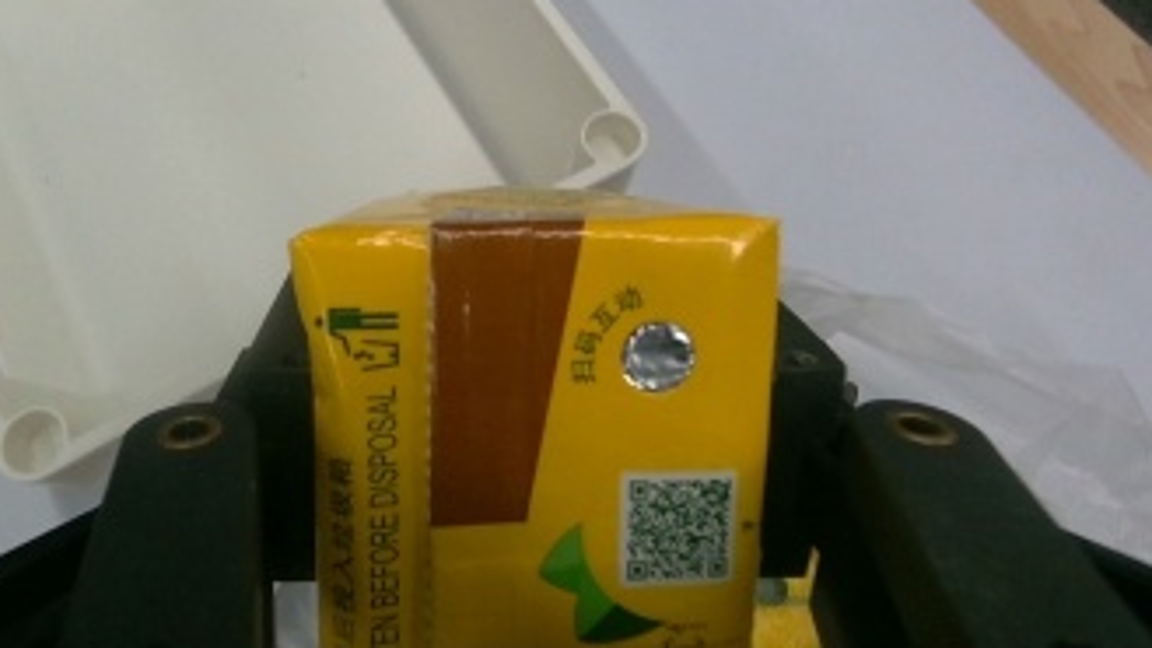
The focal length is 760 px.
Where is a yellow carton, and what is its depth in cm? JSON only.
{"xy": [537, 324], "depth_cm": 7.0}
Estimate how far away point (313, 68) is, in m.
0.316
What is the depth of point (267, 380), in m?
0.076
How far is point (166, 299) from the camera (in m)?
0.283
